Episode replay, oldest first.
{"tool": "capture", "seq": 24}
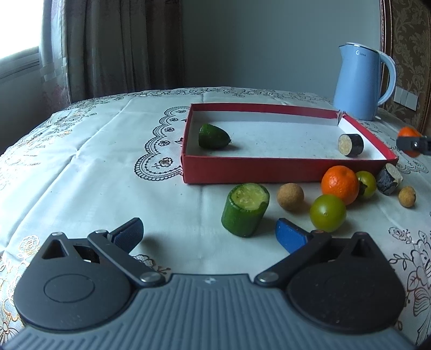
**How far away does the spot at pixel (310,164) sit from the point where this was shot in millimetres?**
192 mm

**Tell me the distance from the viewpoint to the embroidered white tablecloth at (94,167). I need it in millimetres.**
240 mm

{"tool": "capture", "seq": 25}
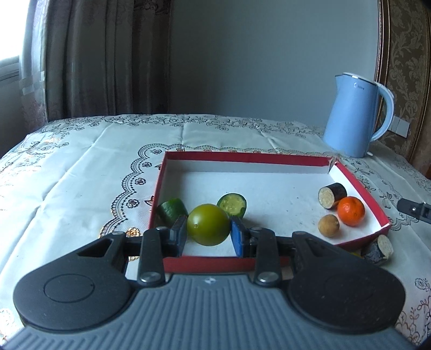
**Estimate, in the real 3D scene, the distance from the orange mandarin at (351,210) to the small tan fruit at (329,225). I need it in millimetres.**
53 mm

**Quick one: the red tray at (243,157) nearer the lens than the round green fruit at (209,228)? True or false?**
False

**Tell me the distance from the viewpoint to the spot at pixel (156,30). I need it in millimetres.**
969 mm

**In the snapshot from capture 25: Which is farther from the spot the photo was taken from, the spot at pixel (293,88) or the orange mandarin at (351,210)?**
The spot at pixel (293,88)

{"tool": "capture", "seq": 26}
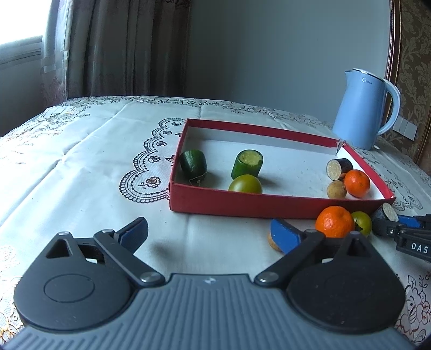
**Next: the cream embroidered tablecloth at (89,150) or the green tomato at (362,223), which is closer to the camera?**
The green tomato

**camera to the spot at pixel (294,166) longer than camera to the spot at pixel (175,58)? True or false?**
False

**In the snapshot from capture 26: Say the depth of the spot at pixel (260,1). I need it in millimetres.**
868 mm

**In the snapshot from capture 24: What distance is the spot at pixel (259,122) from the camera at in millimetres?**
353 mm

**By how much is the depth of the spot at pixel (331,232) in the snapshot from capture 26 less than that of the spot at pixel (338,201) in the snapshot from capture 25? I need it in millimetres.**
93 mm

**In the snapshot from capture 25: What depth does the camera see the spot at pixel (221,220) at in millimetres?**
138 mm

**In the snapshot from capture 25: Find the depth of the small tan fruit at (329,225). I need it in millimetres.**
208 mm

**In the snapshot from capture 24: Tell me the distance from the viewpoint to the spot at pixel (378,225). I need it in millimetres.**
149 mm

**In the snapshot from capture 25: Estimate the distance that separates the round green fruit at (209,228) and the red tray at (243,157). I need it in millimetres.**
207 mm

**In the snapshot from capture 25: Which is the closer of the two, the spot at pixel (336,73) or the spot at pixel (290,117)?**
The spot at pixel (336,73)

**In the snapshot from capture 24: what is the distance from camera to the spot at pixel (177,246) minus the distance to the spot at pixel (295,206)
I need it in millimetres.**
-25 mm

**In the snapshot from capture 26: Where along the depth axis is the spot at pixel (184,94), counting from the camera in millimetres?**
1322 mm

